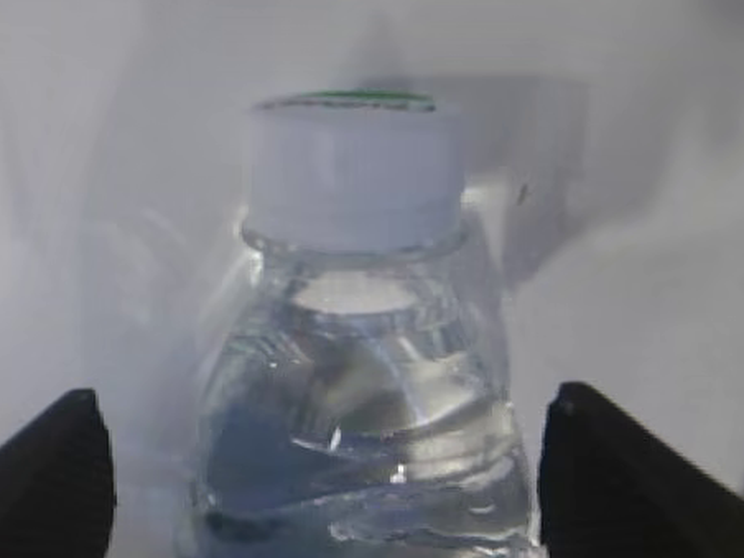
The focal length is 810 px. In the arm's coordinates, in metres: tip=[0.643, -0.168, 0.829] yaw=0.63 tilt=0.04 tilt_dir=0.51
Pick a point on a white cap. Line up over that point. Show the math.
White cap: at (354, 168)
Where the gripper would land: (311, 299)
Gap right in the image ≈ 0.008 m
Gap up in the image ≈ 0.025 m
Image right, in the arm's axes = (cos(yaw), sin(yaw)) = (cos(0.63), sin(0.63)) = (0.808, 0.589)
Image up, in the arm's axes = (-sin(yaw), cos(yaw)) = (-0.589, 0.808)
Move = gap right × image right + gap up × image up = 0.008 × (0.808, 0.589) + 0.025 × (-0.589, 0.808) = (-0.008, 0.025) m
Goal = tip + move = (0.643, -0.168) + (-0.008, 0.025) = (0.635, -0.143) m
Distance to move = √((-0.008)² + 0.025²) = 0.026 m
Lined up to begin with (within 0.02 m)? 0.026 ≥ 0.02, so no
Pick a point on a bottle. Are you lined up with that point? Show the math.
Bottle: at (358, 522)
Where the gripper would land: (311, 299)
Gap right in the image ≈ 0.009 m
Gap up in the image ≈ -0.041 m
Image right, in the arm's axes = (cos(yaw), sin(yaw)) = (cos(0.63), sin(0.63)) = (0.808, 0.589)
Image up, in the arm's axes = (-sin(yaw), cos(yaw)) = (-0.589, 0.808)
Move = gap right × image right + gap up × image up = 0.009 × (0.808, 0.589) + (-0.041) × (-0.589, 0.808) = (0.031, -0.028) m
Goal = tip + move = (0.643, -0.168) + (0.031, -0.028) = (0.674, -0.196) m
Distance to move = √(0.031² + (-0.028)²) = 0.042 m
Lined up (within 0.02 m)? 0.042 ≥ 0.02, so no
